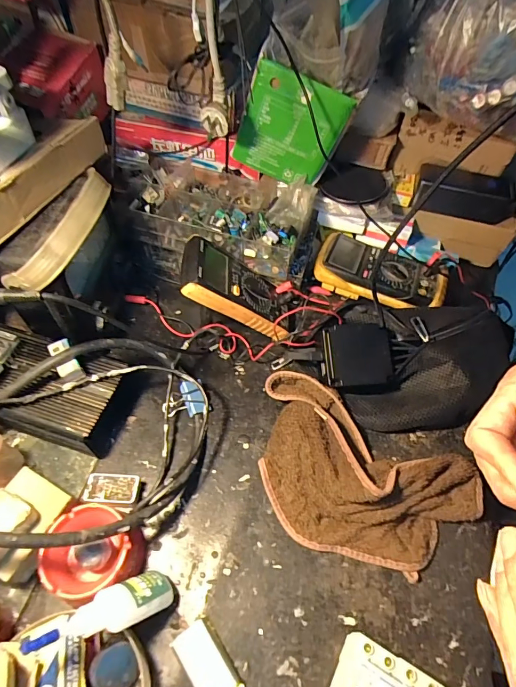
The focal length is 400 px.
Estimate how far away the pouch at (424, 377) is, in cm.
48.8
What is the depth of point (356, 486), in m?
0.389
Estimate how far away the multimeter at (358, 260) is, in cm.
58.7
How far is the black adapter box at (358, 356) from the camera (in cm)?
47.3
